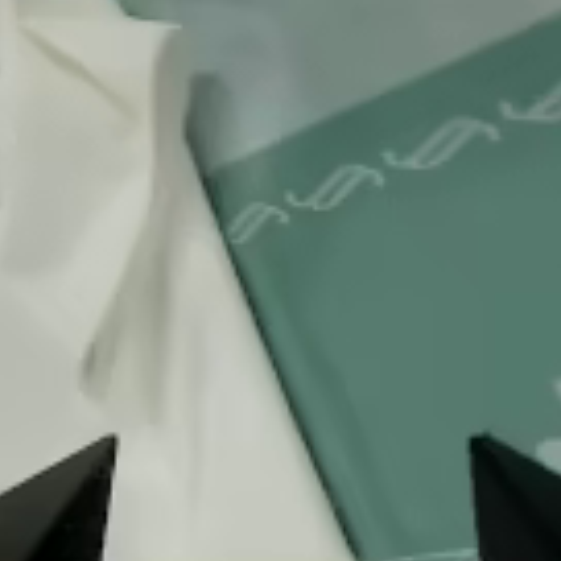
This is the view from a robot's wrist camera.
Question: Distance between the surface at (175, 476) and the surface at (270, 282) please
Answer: 0.094m

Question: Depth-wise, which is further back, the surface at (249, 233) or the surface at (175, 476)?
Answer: the surface at (175, 476)

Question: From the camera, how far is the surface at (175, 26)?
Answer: 0.298m

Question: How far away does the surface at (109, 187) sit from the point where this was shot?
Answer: 0.333m

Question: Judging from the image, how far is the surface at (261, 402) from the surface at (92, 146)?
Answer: 0.107m

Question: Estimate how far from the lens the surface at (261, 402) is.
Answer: 0.320m

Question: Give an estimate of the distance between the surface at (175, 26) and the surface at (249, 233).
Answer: 0.069m

